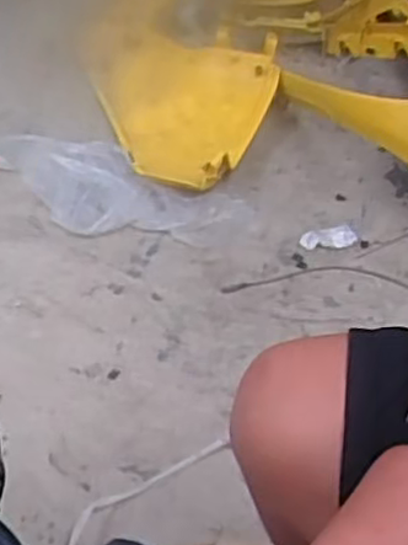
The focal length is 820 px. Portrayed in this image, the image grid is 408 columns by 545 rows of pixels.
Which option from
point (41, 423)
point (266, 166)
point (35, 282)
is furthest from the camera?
point (266, 166)

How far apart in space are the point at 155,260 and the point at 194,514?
456mm

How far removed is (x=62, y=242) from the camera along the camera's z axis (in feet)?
4.50

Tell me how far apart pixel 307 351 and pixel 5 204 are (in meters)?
0.99

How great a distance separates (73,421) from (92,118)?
0.68 meters

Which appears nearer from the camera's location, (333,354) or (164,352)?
(333,354)

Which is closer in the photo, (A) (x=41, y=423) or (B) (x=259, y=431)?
(B) (x=259, y=431)

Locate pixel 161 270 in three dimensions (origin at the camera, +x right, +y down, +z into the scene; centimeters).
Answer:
(-6.7, -0.4, 131.5)

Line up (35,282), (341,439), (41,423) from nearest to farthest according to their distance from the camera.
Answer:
(341,439), (41,423), (35,282)

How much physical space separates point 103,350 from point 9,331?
0.14 m

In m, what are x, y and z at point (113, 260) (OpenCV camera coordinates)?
(-0.145, -0.019, 1.339)

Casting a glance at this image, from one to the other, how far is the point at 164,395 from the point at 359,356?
0.64m

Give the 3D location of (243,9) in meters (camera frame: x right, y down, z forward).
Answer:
(0.093, -0.600, 1.890)

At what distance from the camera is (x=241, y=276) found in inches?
51.50

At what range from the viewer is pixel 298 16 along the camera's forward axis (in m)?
1.77

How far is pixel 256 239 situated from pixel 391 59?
58.6cm

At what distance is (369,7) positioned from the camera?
1745 mm

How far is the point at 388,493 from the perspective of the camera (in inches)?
16.17

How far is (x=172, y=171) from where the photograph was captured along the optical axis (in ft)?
4.83

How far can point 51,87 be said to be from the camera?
167.2cm

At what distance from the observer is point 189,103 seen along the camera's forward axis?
161.3 centimetres

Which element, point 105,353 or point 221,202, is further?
point 221,202

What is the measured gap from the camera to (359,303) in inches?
50.40
